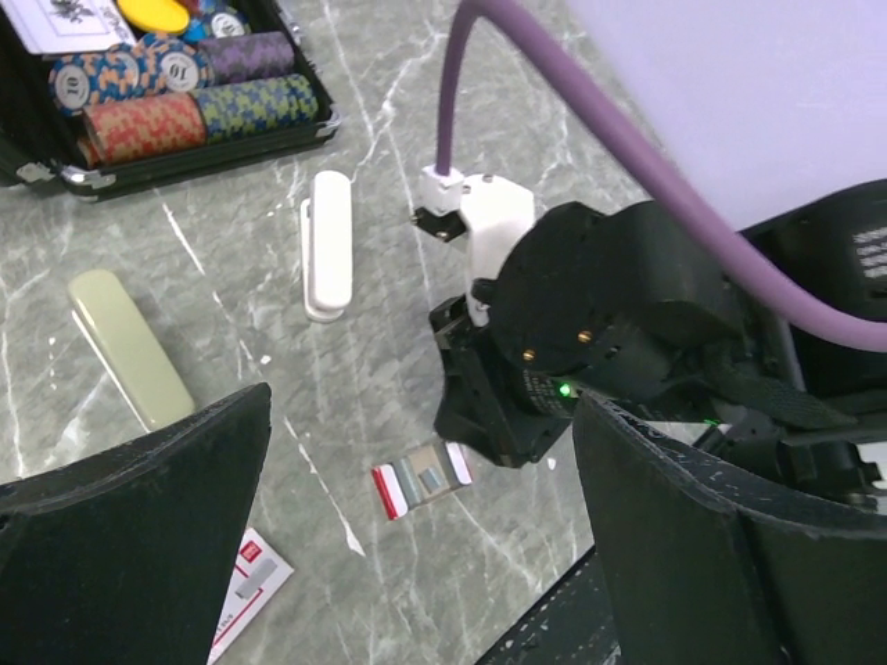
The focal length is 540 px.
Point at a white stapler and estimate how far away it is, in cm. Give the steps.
Position in the image: (329, 261)
Opposite edges: (326, 171), (326, 320)
Apparent span = 320 − 171 = 149 px
Actual span ≈ 11.0 cm
Distance = focal length × actual span ÷ apparent span = 540 × 11.0 ÷ 149 = 39.9 cm
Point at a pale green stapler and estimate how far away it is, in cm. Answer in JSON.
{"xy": [132, 347], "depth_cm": 31.0}
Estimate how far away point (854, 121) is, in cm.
57.8
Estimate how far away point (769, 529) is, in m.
0.059
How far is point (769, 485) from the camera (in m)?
0.084
